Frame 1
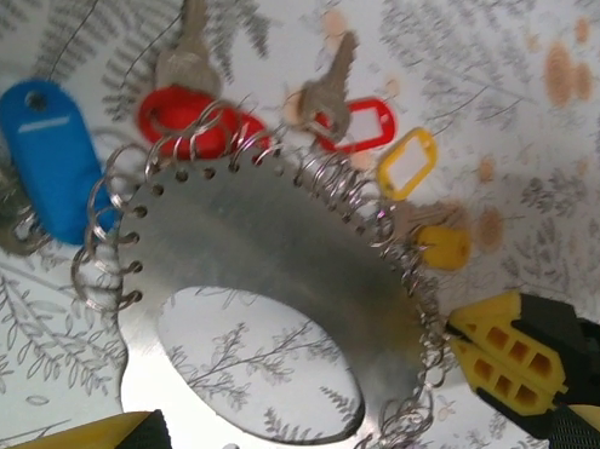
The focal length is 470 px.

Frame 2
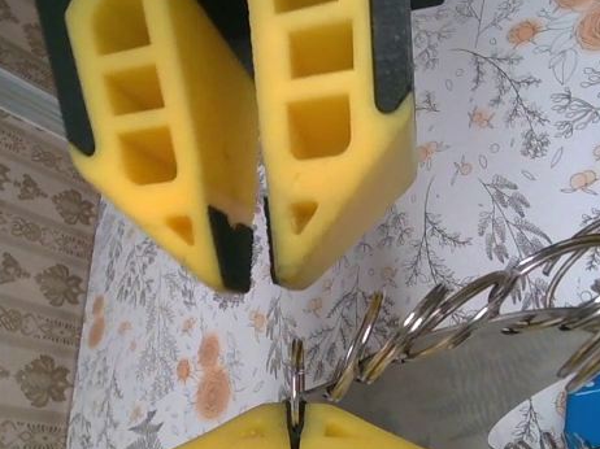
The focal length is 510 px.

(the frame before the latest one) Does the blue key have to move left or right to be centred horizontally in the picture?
right
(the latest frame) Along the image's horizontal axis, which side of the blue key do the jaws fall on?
left
